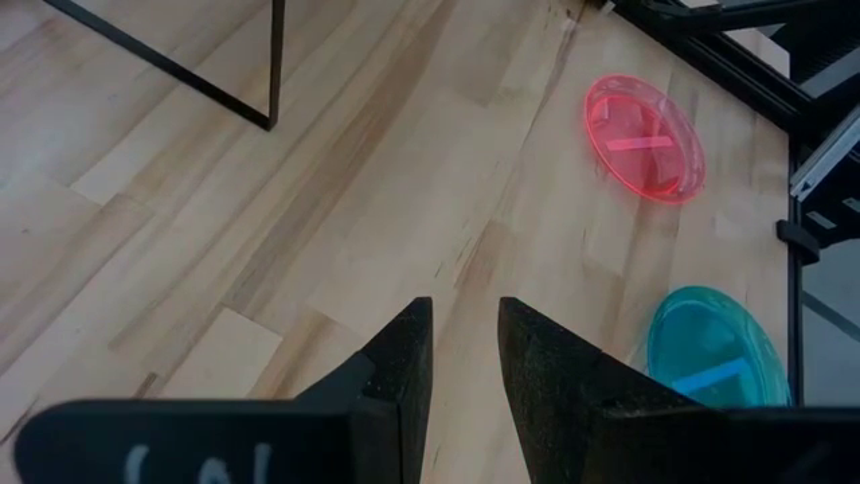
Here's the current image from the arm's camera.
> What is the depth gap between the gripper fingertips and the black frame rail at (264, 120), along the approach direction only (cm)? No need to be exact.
25 cm
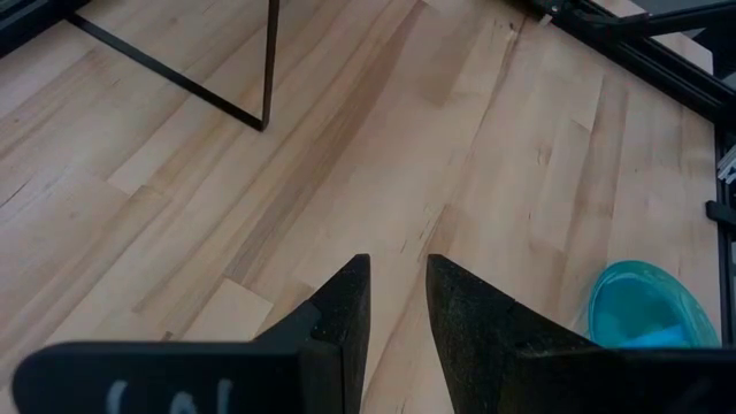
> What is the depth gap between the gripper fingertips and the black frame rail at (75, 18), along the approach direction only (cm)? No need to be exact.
27 cm
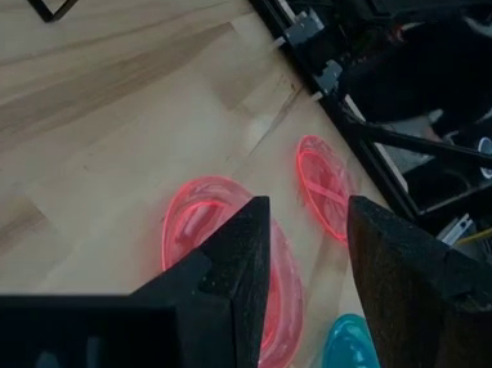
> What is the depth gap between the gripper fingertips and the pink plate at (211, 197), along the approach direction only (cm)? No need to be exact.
23 cm
